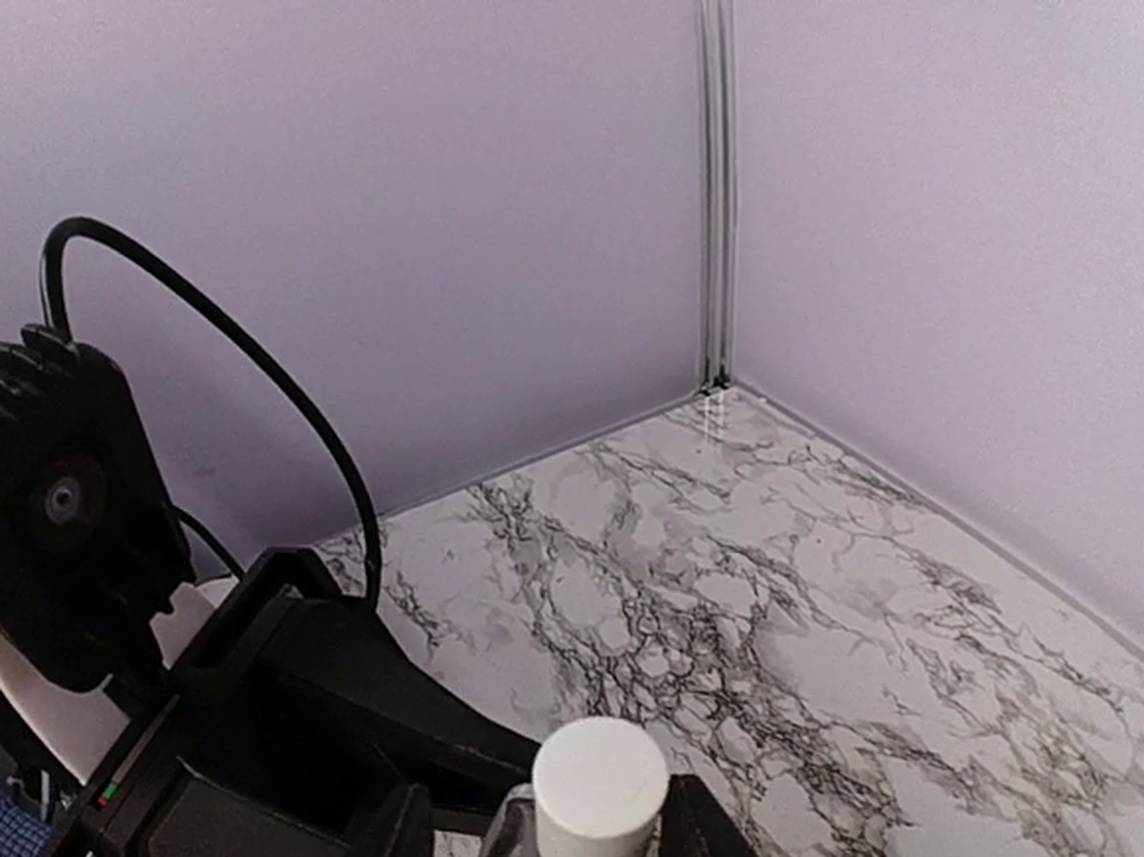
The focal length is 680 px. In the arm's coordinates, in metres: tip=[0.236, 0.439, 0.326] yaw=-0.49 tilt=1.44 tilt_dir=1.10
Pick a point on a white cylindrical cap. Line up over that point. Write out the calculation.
White cylindrical cap: at (601, 775)
Spot straight below the gripper: (549, 830)
Gap right in the image ≈ 0.008 m
Gap up in the image ≈ -0.009 m (as if seen from straight overhead; perspective puts the point's pixel above the landing spot)
Image right, in the arm's axes = (cos(yaw), sin(yaw)) = (cos(-0.49), sin(-0.49)) = (0.882, -0.471)
Image up, in the arm's axes = (-sin(yaw), cos(yaw)) = (0.471, 0.882)
Move = gap right · image right + gap up · image up = 0.008 · (0.882, -0.471) + (-0.009) · (0.471, 0.882) = (0.003, -0.012) m
New position = tip + move = (0.236, 0.439) + (0.003, -0.012) = (0.239, 0.427) m
Length of the move = √(0.003² + (-0.012)²) = 0.012 m
Already lined up (within 0.02 m)? 0.012 < 0.02, so yes
